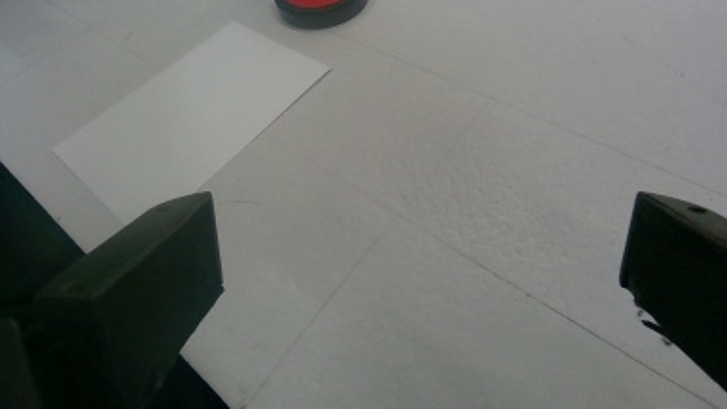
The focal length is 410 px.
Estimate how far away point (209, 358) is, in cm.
17.5
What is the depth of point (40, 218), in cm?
22.6
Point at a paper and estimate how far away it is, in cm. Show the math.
Pixel: (158, 144)
Opposite edges: (94, 190), (290, 51)
Size in the image = √((290 − 94)² + (190 − 51)²) = 240 px
True size ≈ 14.6 cm
Distance = focal length × true size / size in the image = 410 × 14.6 / 240 = 24.9 cm
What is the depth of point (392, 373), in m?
0.163
